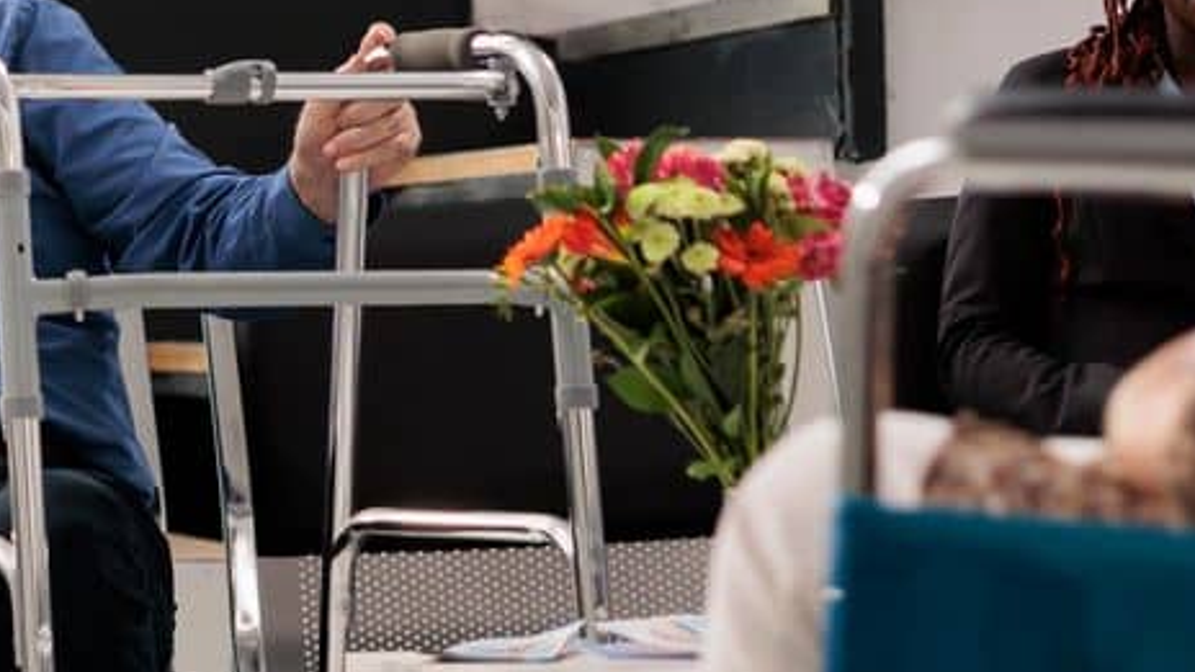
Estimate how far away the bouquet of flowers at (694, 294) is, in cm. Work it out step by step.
Endpoints: (537, 213), (778, 441)
Real size ~ 22.7 cm
Size in pixels = sqrt((778 - 537)**2 + (441 - 213)**2) = 332 px
Focal length ~ 9970 px
Depth = focal length * real size / size in pixels = 9970 * 22.7 / 332 = 681.7 cm
